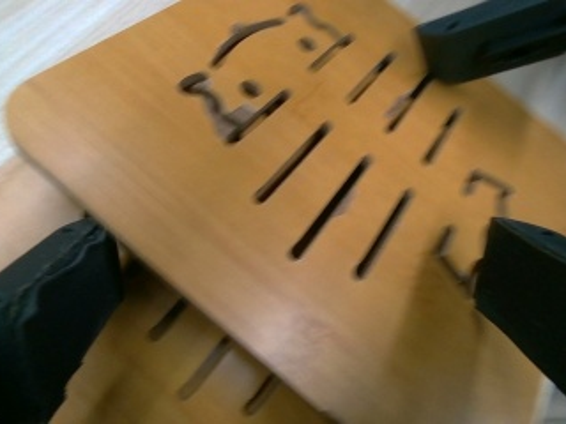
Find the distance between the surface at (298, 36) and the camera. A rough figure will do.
13 cm.
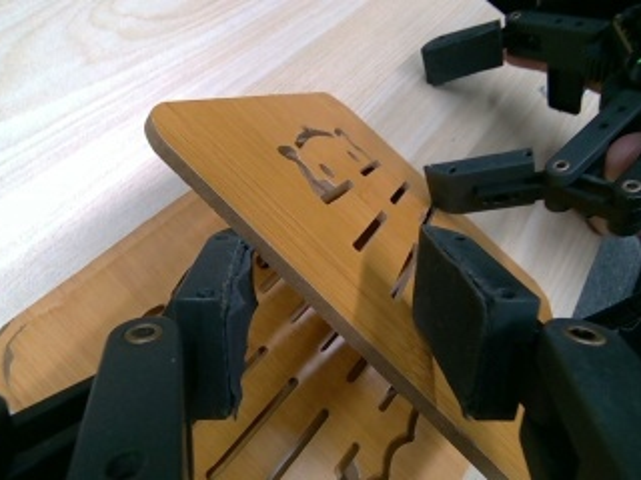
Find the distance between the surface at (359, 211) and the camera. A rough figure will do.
14 cm.
